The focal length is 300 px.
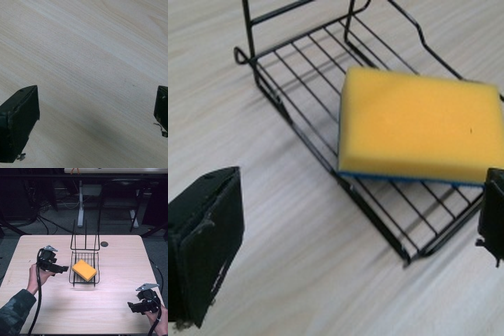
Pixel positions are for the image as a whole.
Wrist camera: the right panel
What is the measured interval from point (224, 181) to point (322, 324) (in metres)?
0.157

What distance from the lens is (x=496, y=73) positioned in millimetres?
320

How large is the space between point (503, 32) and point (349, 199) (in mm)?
280

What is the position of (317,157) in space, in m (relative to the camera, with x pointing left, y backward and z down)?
(0.016, -0.249, -0.009)

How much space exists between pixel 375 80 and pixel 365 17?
16.0 cm

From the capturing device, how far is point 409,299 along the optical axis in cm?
21.5

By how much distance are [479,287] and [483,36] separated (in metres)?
0.271

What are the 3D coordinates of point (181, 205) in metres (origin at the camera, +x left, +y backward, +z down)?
(0.036, -0.071, 0.009)

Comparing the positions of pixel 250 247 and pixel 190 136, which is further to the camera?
pixel 190 136

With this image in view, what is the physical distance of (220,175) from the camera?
0.282 ft

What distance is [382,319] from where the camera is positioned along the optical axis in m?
0.207

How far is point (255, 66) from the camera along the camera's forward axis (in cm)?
25.2

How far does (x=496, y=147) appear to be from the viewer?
7.73 inches

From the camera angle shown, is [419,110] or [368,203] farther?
[368,203]

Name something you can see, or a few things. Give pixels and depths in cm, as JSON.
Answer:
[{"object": "sponge", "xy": [425, 124], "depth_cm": 19.8}]

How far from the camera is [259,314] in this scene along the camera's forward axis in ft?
0.653

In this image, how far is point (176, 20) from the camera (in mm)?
295

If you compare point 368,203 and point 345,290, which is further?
point 368,203
